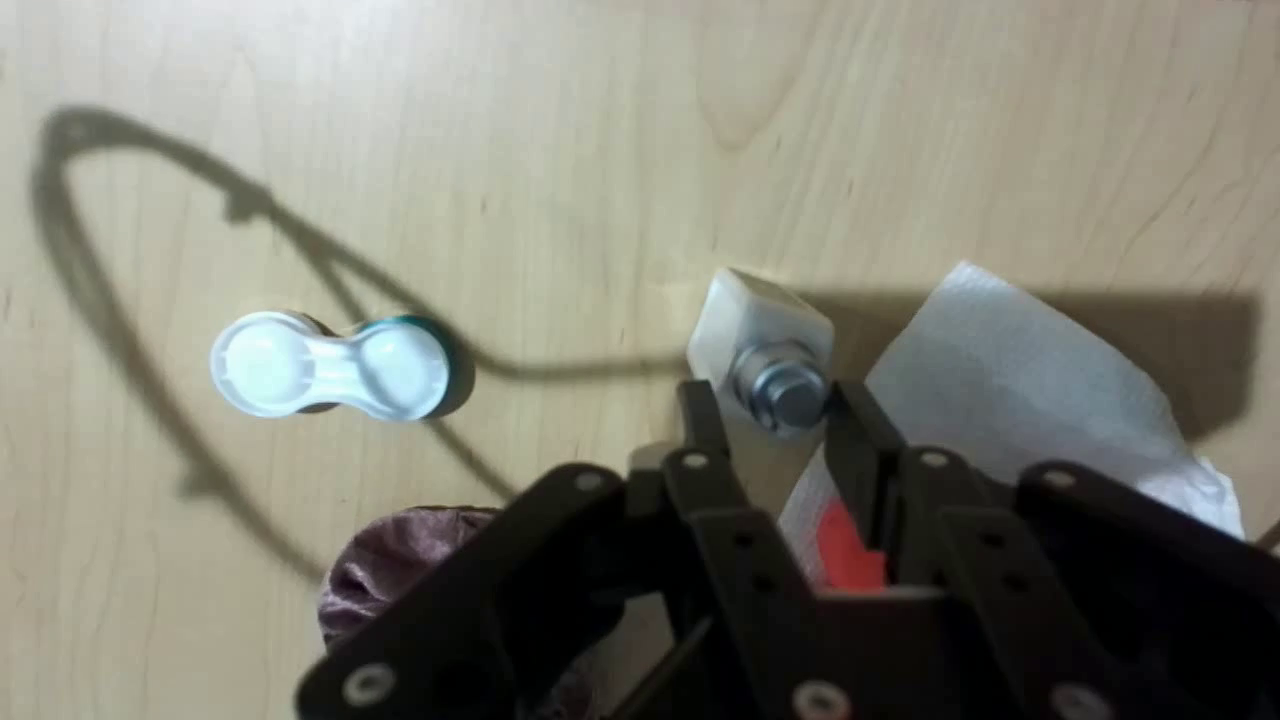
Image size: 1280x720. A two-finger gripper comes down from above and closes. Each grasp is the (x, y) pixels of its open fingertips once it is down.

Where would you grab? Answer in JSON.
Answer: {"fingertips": [[342, 255], [344, 457]]}

